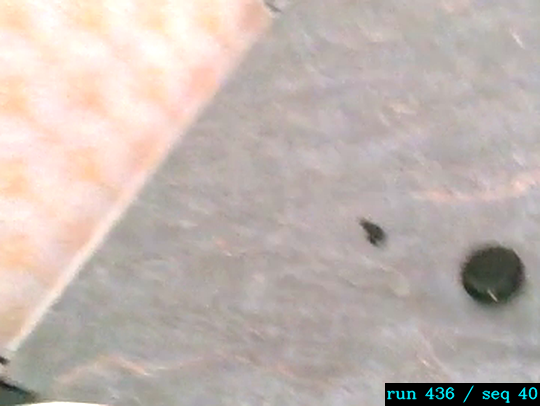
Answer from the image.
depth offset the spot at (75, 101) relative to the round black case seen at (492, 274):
0.345 meters
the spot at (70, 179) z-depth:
0.790 meters
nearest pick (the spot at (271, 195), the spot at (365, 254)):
the spot at (365, 254)
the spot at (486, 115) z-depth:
0.556 meters
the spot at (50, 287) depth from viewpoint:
0.800 meters
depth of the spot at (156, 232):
0.690 meters
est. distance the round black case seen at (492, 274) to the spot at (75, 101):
0.568 meters
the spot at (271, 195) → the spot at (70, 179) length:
0.302 meters
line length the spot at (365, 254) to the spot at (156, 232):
0.272 meters
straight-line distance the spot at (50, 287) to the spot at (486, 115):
0.589 meters
